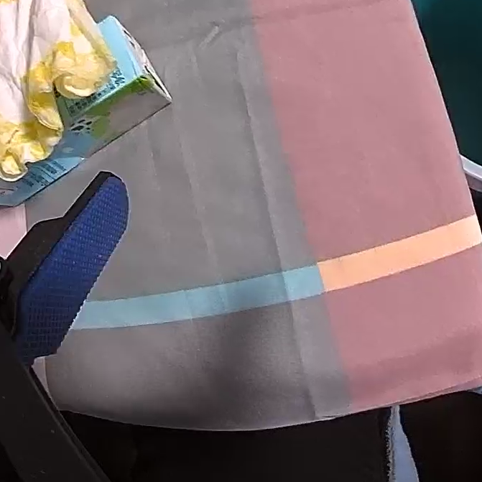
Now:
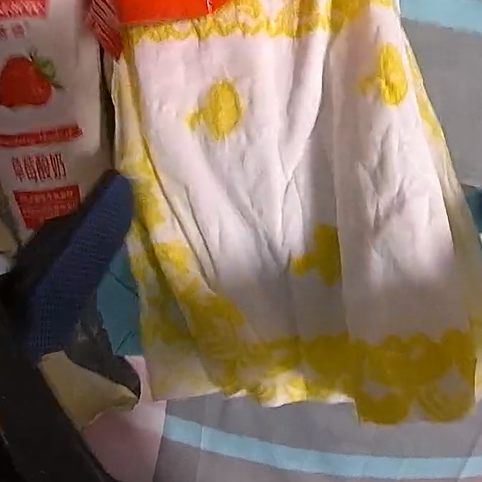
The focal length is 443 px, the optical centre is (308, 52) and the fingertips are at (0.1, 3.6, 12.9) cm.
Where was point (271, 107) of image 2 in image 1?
[9, 27]
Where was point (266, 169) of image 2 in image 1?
[8, 48]
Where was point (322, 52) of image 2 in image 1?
out of view
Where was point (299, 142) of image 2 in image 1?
[22, 35]
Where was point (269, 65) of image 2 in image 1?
[7, 12]
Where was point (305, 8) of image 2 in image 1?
out of view
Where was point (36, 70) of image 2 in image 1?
out of view
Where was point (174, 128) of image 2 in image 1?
out of view
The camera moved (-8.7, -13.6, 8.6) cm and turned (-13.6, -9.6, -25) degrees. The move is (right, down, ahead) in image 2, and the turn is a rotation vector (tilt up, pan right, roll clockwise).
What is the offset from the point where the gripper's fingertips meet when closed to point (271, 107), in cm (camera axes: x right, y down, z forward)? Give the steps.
Match in image 1: (9, 27)
Lens distortion: too large to triangulate
Depth by eye ≈ 11.8 cm
Right of the camera = (x − centre x) × depth ÷ focal length = (271 − 308) × 11.8 ÷ 443 = -1.0 cm
Down from the camera = (y − centre y) × depth ÷ focal length = (107 − 52) × 11.8 ÷ 443 = 1.5 cm
Offset = (right, down, depth) − fingertips = (-1.0, 1.5, 11.8) − (0.1, 3.6, 12.9) = (-1.1, -2.1, -1.1) cm
Is that point where the fingertips would close? no
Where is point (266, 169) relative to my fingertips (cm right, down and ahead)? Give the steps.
Match in image 1: (8, 48)
Lens distortion: too large to triangulate
Depth by eye ≈ 11.2 cm
Right of the camera = (x − centre x) × depth ÷ focal length = (266 − 308) × 11.2 ÷ 443 = -1.1 cm
Down from the camera = (y − centre y) × depth ÷ focal length = (169 − 52) × 11.2 ÷ 443 = 3.0 cm
Offset = (right, down, depth) − fingertips = (-1.1, 3.0, 11.2) − (0.1, 3.6, 12.9) = (-1.2, -0.6, -1.7) cm
Is that point where the fingertips would close? maybe
